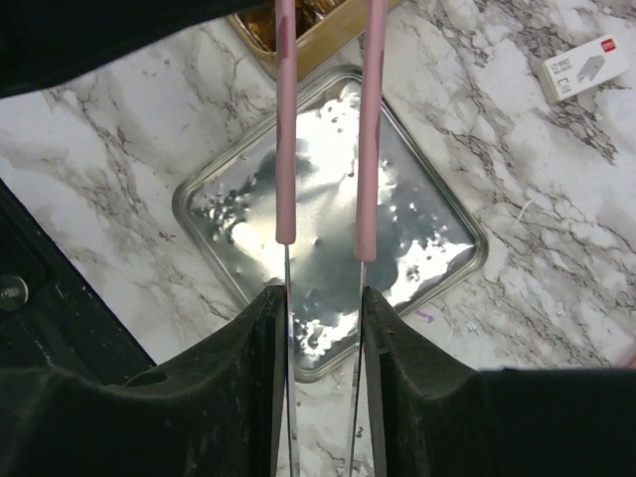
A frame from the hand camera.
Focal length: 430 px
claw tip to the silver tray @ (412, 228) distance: 7.7 inches
